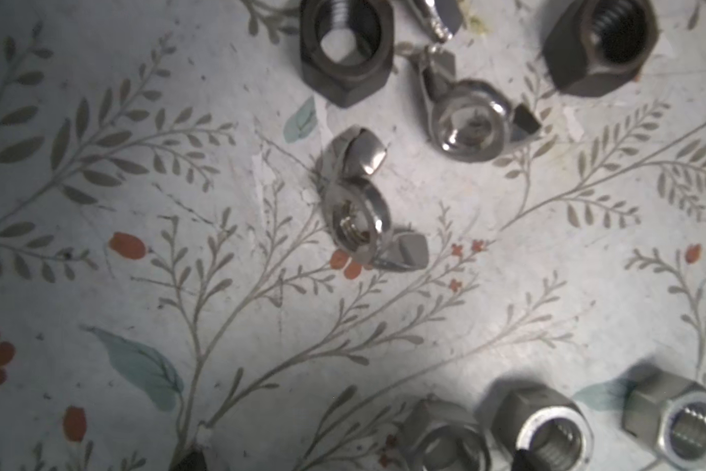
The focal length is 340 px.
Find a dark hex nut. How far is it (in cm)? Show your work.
Position in the image: (342, 4)
Endpoints: (300, 41), (393, 41)
Size in pixels = 393 - 300 = 93 px
Real size ≈ 2.2 cm
Distance = focal length × real size / size in pixels = 340 × 2.2 / 93 = 8.0 cm
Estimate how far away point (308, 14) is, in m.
0.081
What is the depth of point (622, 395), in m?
0.112
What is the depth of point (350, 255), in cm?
9.3
